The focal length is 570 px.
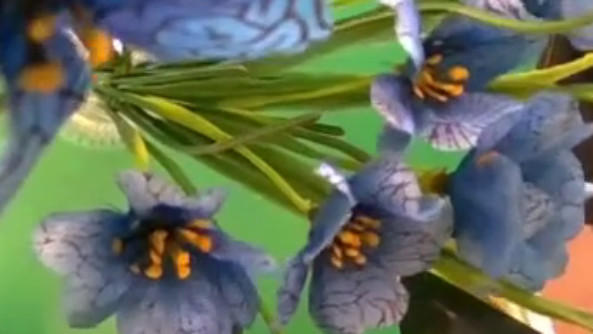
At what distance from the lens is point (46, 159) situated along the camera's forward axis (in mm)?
293

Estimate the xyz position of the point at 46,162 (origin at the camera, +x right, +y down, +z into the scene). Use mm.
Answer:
(-133, -2, 293)

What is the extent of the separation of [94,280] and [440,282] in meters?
0.06

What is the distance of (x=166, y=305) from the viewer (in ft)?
0.27

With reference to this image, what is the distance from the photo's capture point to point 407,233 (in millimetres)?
94

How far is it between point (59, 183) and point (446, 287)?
25.5 cm

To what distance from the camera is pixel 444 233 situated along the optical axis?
95 mm

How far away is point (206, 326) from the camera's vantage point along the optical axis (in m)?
0.07

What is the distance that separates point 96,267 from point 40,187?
237 millimetres

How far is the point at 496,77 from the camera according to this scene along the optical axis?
0.330 feet

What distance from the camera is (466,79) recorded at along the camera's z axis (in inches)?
3.91

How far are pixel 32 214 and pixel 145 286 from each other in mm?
242

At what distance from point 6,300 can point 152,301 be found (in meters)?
0.26

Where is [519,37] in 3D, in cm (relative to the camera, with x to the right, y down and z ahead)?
(3.8, -2.2, 9.9)

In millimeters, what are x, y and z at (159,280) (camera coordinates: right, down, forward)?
(-20, 17, 82)

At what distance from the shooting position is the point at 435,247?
9.4cm

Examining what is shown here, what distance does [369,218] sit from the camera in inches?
3.72
